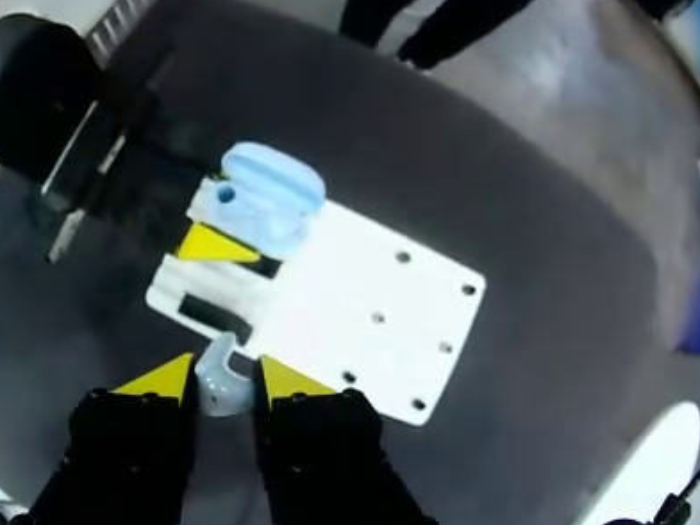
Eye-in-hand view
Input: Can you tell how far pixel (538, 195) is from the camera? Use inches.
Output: Looks like 15.9in.
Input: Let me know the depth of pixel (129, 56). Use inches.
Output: I'd say 12.2in.
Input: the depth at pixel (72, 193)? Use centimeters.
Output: I'd estimate 13.9cm.
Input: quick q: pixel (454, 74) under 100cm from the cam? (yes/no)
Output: No.
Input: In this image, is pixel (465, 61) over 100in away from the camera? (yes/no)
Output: No.
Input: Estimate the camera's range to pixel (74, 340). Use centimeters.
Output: Roughly 28.7cm.
